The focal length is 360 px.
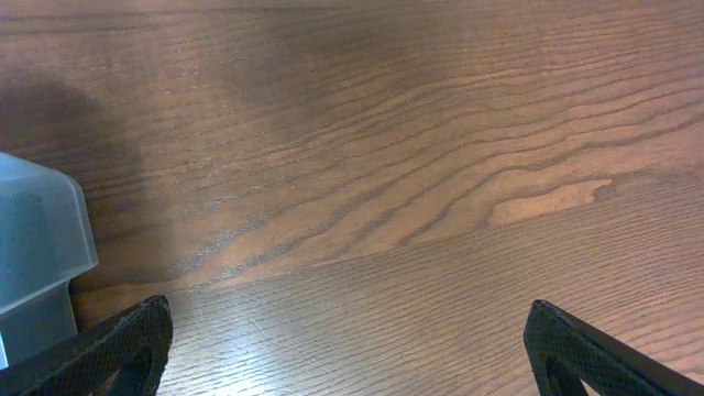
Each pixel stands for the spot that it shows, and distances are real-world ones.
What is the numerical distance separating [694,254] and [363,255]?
0.307m

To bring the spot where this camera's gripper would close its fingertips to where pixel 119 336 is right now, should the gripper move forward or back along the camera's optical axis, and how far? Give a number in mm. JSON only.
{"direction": "back", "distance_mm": 20}

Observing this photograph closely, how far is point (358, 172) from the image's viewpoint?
0.271 meters

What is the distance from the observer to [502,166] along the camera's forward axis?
29.2 cm

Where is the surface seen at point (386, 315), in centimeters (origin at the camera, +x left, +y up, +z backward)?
(-2.9, -8.9, -26.9)

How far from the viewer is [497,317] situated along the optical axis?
285 mm

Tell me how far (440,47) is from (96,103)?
0.258 metres

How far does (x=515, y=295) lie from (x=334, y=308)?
5.81 inches

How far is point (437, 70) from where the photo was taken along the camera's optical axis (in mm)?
287

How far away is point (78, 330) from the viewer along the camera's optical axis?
233mm

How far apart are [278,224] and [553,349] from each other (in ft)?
0.664

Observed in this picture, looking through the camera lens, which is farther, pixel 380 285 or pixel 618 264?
pixel 618 264

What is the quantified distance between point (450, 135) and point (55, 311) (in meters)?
0.296

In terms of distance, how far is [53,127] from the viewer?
0.777 ft

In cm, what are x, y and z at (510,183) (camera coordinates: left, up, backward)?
(-13.3, 1.1, -29.3)

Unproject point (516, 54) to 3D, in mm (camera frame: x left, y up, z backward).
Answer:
(-142, 120, -300)

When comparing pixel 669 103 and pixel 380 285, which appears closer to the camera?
pixel 380 285

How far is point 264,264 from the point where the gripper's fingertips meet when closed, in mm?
173

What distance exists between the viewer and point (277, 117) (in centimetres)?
26.3

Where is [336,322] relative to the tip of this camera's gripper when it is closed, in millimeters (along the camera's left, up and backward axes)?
(9, -58, -168)

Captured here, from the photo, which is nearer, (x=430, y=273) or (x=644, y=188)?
(x=430, y=273)

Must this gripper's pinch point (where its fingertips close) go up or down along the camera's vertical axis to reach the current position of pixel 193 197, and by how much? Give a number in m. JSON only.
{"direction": "up", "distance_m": 0.034}

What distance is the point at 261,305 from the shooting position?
0.833 ft

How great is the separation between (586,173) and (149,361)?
0.341 metres

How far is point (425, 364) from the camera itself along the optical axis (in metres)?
0.272
